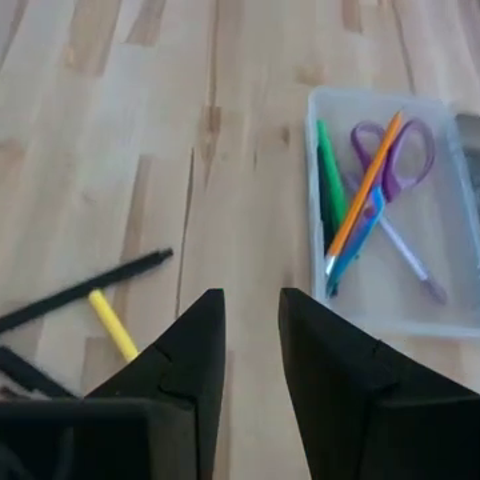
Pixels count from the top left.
Should someone behind the camera, looking the same way, grab the yellow pencil at x=103, y=307 with their left or right hand to avoid reaching across their body? Left.
Which way should I slide the crop box to centre the orange pencil at x=354, y=212, left or right? Right.
Should I tell a person facing the camera to turn to their left from the yellow pencil at x=103, y=307 to find the orange pencil at x=354, y=212? Yes.
